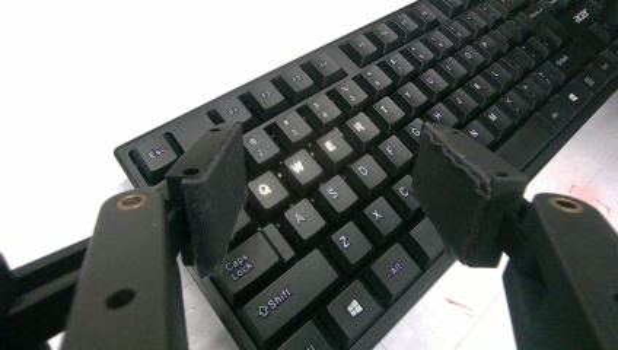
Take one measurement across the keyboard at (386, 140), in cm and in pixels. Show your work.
Real span ≈ 13.3 cm
Endpoints: (337, 40), (448, 266)
Span in pixels = √((448 - 337)² + (266 - 40)²) = 252 px
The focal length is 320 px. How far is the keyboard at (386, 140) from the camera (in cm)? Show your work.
Depth = focal length · real span / span in pixels = 320 · 13.3 / 252 = 16.9 cm
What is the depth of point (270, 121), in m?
0.151
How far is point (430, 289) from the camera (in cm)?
14.5
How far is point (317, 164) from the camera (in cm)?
14.2
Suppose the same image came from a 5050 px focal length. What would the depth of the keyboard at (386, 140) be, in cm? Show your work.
Depth = focal length · real span / span in pixels = 5050 · 13.3 / 252 = 266.5 cm
